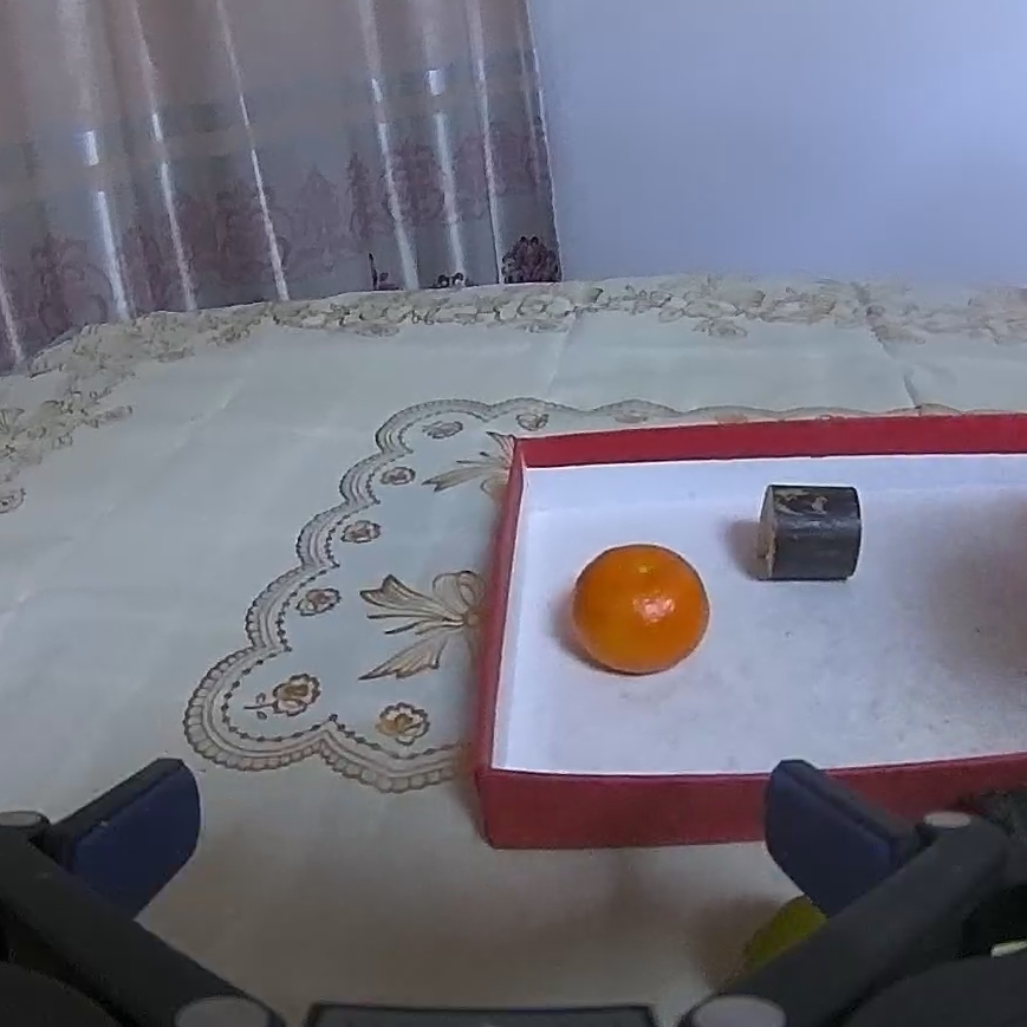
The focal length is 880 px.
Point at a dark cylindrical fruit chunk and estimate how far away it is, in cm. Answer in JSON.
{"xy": [806, 533], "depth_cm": 29.3}
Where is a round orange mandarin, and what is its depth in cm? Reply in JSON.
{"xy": [642, 608], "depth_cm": 27.0}
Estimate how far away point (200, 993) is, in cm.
6.4
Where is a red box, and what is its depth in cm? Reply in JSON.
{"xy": [924, 682], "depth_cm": 26.2}
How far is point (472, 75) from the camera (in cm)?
118.1
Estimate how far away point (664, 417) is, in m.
0.446
